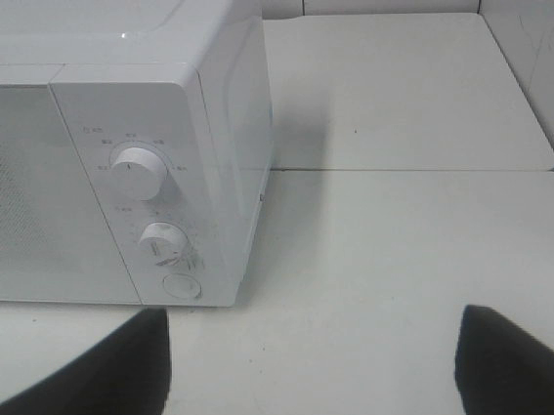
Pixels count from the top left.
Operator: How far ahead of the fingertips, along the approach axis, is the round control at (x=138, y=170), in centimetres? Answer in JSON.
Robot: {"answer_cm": 23.9}
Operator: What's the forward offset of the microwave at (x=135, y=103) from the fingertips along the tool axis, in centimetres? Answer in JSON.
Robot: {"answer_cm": 23.5}
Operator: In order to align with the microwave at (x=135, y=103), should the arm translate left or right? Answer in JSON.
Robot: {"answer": "left"}
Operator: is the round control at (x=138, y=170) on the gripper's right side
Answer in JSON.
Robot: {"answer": false}
